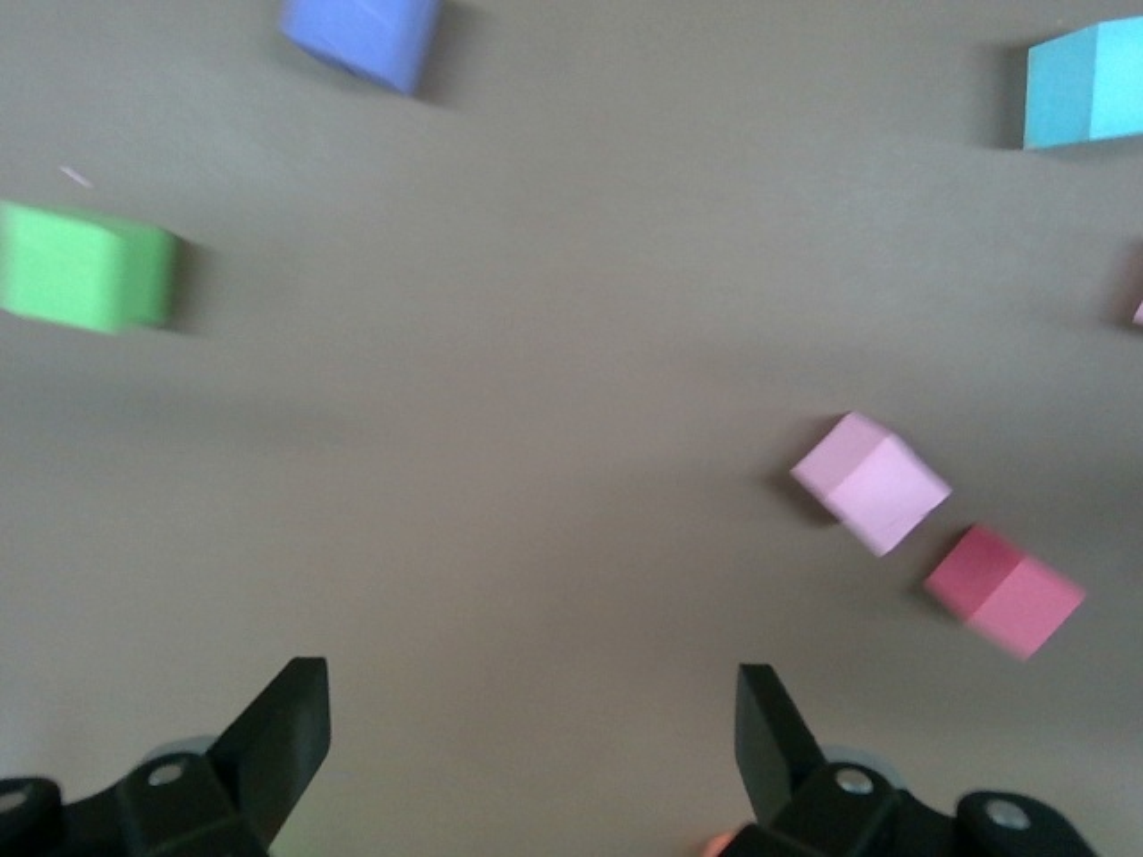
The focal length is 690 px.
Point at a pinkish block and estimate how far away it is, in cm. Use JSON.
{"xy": [867, 477], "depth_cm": 45.1}
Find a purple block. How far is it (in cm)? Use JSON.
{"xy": [379, 40], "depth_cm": 37.3}
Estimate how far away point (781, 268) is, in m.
0.47
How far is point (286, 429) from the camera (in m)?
0.48
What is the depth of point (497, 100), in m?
0.43
